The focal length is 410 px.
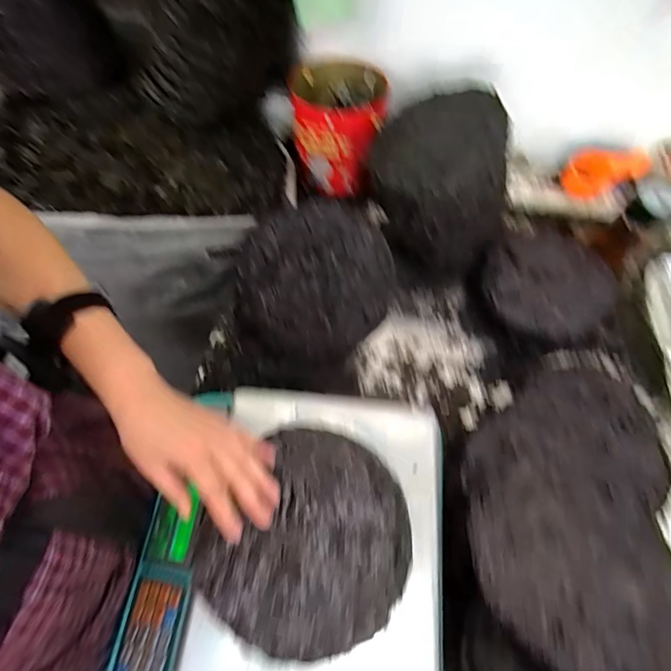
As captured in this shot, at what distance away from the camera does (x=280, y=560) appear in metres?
0.382

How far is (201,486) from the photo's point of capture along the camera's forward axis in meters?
0.348

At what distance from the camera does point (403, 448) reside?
1.476 feet

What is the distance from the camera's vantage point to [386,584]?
1.215 feet

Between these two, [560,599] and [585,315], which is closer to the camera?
[560,599]

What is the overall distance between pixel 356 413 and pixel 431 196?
0.330m

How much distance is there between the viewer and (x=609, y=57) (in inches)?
31.36

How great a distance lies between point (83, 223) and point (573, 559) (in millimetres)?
711

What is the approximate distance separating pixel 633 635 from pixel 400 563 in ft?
0.704

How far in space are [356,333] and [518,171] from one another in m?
0.565

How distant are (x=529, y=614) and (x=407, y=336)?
41.7 cm

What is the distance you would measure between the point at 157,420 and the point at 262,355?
0.899ft

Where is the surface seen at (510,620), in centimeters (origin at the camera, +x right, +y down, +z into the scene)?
(16.1, 26.2, 37.7)

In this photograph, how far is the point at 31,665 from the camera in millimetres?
298

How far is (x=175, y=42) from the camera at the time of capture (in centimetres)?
62.4

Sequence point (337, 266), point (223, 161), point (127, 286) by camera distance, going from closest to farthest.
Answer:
point (337, 266) < point (127, 286) < point (223, 161)

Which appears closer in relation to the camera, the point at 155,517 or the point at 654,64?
the point at 155,517

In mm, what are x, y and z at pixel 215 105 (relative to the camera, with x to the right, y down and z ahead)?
(-197, -377, 671)

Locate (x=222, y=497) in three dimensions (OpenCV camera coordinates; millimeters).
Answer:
(-97, 138, 350)

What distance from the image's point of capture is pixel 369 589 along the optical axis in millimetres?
369

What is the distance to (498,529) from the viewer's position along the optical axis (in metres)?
0.423

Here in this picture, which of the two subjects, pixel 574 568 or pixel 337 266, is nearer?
pixel 574 568

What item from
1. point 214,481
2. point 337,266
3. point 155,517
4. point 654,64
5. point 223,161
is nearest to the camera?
point 214,481
